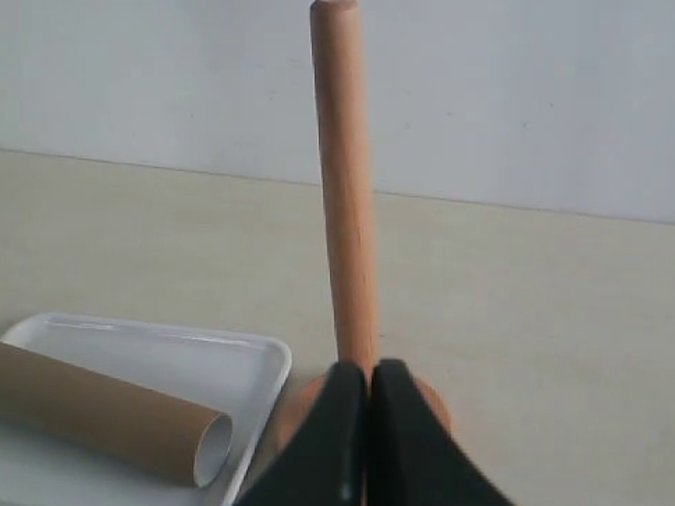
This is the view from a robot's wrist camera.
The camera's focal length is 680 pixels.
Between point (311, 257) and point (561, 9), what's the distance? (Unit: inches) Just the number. 13.4
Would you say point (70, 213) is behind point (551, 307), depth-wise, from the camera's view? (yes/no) Yes.
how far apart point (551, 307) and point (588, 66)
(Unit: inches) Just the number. 9.2
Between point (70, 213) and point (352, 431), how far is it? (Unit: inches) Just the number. 31.5
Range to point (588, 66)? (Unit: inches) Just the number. 25.1
